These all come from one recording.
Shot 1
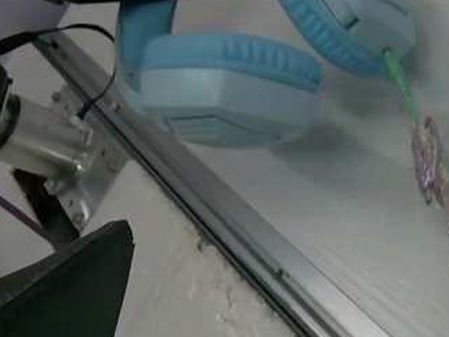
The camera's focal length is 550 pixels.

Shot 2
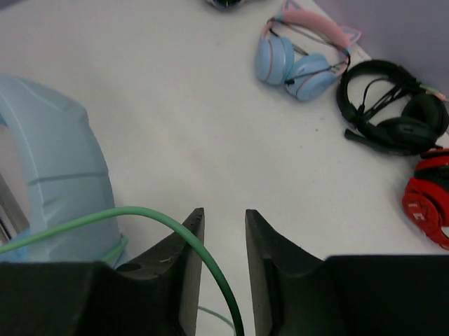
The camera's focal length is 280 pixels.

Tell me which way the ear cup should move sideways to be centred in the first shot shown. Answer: Left.
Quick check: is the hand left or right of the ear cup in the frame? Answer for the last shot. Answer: Left.
